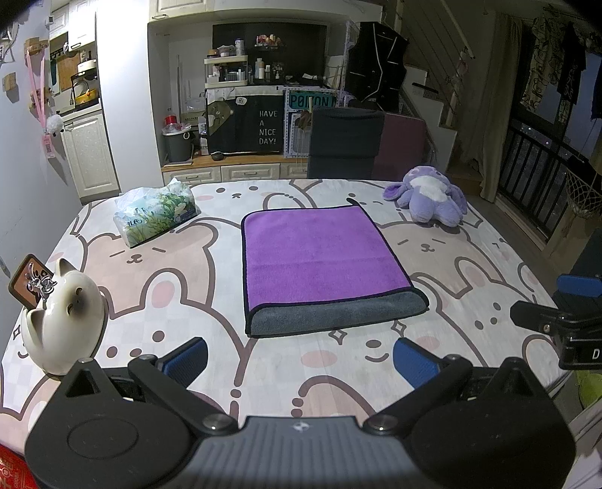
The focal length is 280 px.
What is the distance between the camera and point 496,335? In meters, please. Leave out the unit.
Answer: 0.415
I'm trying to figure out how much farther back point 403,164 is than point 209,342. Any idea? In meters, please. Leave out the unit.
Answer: 1.670
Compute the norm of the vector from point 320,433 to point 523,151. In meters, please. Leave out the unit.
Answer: 3.324
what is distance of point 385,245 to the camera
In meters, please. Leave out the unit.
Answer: 0.569
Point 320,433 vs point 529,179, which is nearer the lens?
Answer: point 320,433
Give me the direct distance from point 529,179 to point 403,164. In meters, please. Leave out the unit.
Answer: 1.515
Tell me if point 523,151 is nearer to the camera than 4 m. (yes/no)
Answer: yes
